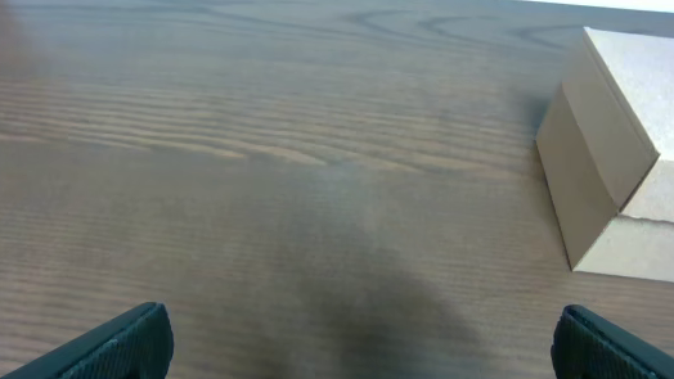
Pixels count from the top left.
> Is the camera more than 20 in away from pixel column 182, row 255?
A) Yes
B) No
B
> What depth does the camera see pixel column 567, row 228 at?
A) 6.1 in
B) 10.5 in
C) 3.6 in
B
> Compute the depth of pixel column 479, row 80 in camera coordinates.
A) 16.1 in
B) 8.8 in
A
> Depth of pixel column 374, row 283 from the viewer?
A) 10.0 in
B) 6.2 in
A
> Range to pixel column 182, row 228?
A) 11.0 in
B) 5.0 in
A
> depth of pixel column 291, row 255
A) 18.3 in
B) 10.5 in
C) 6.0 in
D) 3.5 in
B
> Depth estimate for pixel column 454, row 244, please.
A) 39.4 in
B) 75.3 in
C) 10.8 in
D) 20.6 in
C
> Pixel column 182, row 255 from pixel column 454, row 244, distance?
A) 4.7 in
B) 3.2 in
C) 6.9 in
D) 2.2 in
C
